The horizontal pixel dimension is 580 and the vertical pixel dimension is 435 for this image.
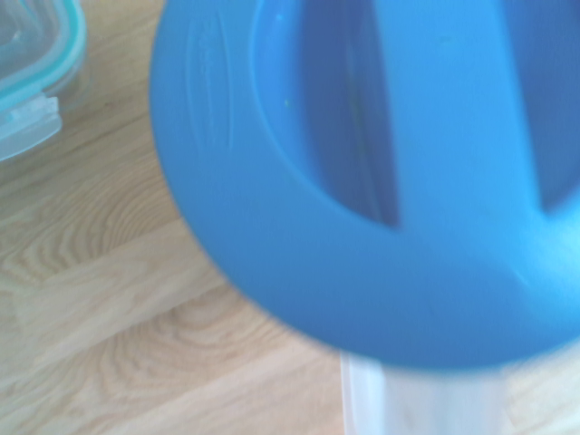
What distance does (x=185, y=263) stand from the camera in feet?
1.156

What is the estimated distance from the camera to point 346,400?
0.334m

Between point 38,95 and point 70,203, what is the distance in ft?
0.255

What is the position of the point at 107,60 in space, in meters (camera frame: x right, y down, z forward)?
(-0.126, -0.105, 0.381)

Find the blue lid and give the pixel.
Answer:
(363,181)

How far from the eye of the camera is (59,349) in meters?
0.341

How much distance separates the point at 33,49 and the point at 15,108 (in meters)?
0.039

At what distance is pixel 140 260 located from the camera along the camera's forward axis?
0.353 metres

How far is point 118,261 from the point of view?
0.353 m

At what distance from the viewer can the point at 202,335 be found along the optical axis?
1.125ft

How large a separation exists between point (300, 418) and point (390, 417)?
54 mm

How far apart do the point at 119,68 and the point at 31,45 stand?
2.65 inches

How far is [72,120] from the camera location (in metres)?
0.372

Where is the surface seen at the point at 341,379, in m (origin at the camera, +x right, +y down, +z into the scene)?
(0.031, 0.102, 0.337)

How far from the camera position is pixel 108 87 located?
14.83 inches
